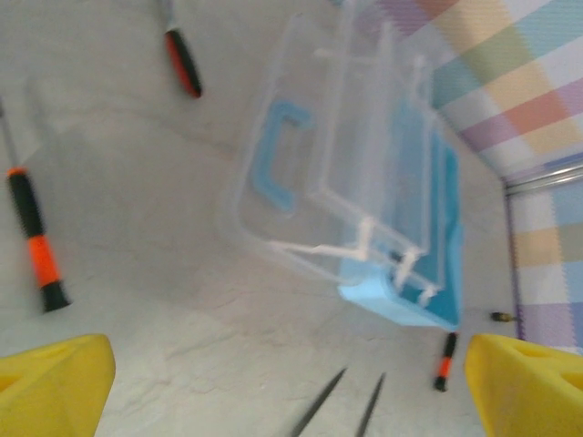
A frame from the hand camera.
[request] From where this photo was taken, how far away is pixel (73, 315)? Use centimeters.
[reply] In camera coordinates, pixel (73, 315) has a depth of 23.7 cm.
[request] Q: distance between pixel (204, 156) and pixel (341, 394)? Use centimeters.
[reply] Measured in 3D, the distance from pixel (204, 156) to pixel (341, 394) is 27.9 cm.
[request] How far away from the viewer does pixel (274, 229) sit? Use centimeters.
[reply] From the viewpoint of this photo, pixel (274, 229) is 36.5 cm away.
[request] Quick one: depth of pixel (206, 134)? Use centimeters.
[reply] Seen from the camera, pixel (206, 134) lies at a depth of 33.9 cm.
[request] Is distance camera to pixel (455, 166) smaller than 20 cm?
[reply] no
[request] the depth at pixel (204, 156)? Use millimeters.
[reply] The estimated depth of pixel (204, 156) from the camera is 332 mm.
